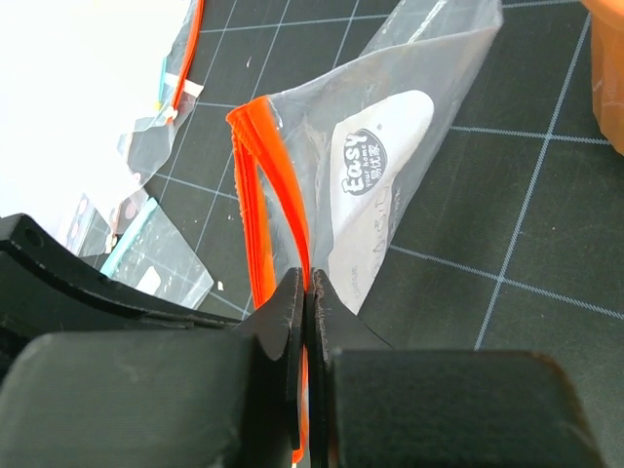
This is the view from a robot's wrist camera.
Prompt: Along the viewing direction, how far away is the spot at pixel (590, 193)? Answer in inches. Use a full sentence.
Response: The z-distance from the camera to the spot at pixel (590, 193) is 9.9 in.

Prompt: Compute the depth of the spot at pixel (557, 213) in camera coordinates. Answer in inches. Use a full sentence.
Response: The camera sees the spot at pixel (557, 213) at a depth of 10.2 in.

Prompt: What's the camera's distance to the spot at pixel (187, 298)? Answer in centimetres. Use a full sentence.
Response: The spot at pixel (187, 298) appears at a camera distance of 43.6 cm.

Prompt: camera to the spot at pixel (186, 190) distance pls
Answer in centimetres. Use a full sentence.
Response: The distance from the camera to the spot at pixel (186, 190) is 48.4 cm.

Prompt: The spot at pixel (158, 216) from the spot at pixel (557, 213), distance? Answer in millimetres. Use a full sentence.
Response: The spot at pixel (158, 216) and the spot at pixel (557, 213) sit about 442 mm from each other.

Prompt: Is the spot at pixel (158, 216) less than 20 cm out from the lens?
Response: no

